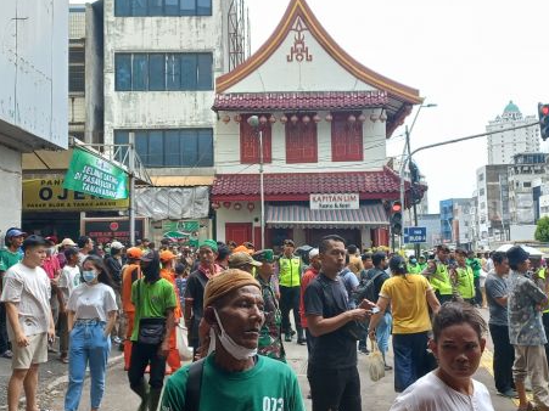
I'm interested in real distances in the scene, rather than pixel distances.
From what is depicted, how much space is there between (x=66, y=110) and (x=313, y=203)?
478 inches

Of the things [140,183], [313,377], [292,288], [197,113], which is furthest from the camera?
[197,113]

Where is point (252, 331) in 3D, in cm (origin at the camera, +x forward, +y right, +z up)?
(226, -8, -48)

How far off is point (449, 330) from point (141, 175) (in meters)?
15.2

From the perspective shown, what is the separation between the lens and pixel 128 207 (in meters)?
16.9

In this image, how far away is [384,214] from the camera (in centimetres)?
2236

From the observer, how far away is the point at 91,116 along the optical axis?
27.7m

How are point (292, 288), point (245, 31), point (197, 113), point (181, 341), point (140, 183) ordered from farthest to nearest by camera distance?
point (245, 31) > point (197, 113) > point (140, 183) > point (292, 288) > point (181, 341)

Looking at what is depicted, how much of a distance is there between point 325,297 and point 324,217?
17.6 meters

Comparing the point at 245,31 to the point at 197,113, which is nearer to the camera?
the point at 197,113

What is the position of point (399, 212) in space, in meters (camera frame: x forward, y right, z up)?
(18.66, 3.95, -0.21)

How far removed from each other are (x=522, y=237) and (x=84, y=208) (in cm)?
5958

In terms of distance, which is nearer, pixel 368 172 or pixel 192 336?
pixel 192 336

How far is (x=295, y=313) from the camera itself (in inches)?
452

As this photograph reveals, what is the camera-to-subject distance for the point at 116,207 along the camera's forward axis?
55.5 feet

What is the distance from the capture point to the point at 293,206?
2276 cm

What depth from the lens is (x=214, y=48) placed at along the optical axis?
89.5ft

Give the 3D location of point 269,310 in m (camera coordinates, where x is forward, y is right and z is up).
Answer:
(5.09, -0.04, -0.90)

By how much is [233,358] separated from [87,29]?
2843 cm

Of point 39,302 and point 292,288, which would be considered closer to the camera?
point 39,302

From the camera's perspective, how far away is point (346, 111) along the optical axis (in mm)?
23377

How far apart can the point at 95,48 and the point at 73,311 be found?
2472cm

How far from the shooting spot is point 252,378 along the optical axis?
2213 millimetres
